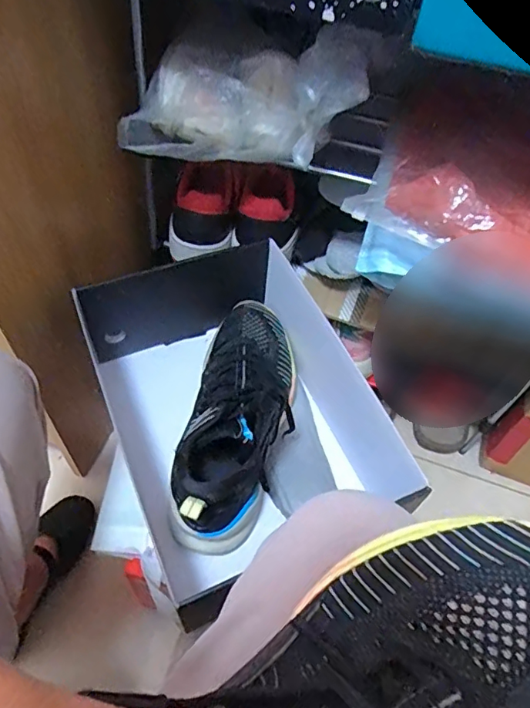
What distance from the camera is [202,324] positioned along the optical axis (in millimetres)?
669

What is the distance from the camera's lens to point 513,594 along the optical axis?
21.5 cm

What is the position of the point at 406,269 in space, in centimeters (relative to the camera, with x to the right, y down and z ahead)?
(14.8, -8.8, 53.4)

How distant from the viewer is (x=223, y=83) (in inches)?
19.41

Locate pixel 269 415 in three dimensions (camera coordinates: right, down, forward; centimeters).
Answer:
(0.4, 5.7, 47.4)

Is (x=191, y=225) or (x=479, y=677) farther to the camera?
(x=191, y=225)

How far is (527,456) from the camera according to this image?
0.774m

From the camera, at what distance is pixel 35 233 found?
2.033 ft

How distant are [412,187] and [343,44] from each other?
0.456 feet

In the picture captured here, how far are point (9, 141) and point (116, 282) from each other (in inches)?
6.87

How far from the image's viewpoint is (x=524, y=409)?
0.717 m

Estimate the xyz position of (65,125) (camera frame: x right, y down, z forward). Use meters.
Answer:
(-0.222, -0.254, 0.568)

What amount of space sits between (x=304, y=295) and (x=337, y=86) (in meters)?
0.228

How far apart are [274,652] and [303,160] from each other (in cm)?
41.9

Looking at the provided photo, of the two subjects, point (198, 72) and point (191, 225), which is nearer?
point (198, 72)

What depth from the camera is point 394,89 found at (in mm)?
548

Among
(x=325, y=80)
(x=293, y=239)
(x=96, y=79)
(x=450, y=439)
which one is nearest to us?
(x=325, y=80)

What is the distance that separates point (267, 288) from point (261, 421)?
0.227 metres

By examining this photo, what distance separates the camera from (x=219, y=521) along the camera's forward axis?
472 millimetres

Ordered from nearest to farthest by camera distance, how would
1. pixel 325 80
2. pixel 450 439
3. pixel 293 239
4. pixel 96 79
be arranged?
pixel 325 80, pixel 96 79, pixel 293 239, pixel 450 439

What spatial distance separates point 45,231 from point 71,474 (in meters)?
0.377

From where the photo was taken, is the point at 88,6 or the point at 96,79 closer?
the point at 88,6

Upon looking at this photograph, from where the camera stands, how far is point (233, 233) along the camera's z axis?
0.671m
